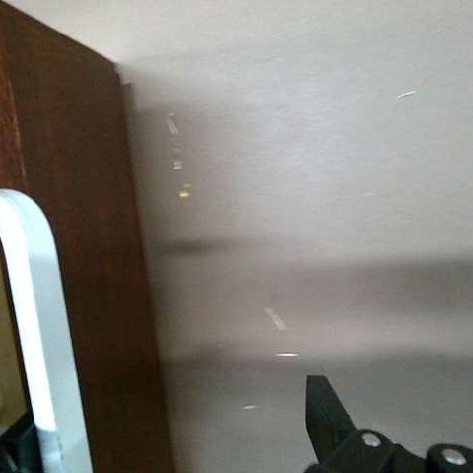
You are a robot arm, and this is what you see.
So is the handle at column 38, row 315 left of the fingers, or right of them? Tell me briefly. Left, no doubt.
